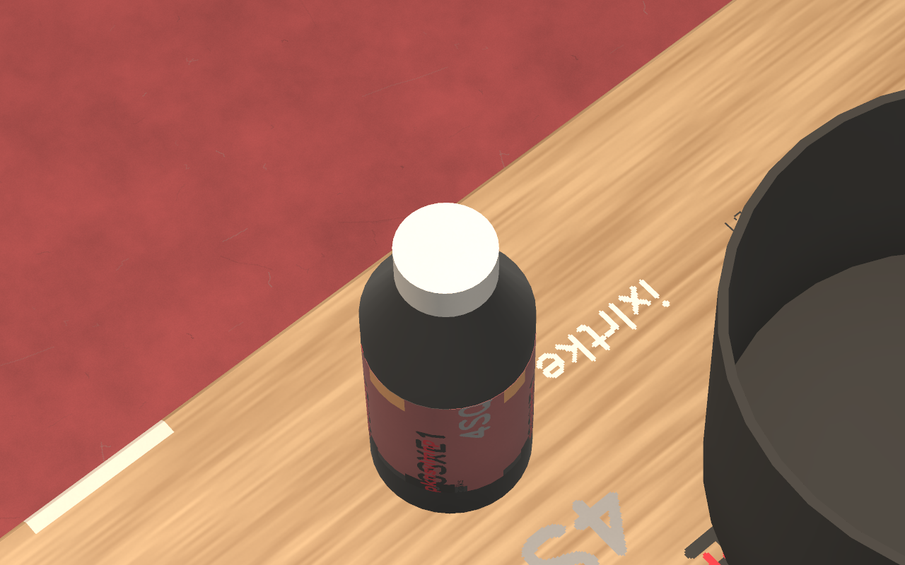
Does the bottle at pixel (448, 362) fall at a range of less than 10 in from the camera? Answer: no
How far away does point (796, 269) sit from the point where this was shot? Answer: about 32.4 in
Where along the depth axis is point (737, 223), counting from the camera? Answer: about 29.4 in
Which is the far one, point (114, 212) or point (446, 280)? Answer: point (114, 212)
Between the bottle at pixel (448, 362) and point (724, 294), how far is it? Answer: about 3.2 in
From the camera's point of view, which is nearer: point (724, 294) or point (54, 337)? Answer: point (724, 294)
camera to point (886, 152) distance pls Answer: about 31.1 in
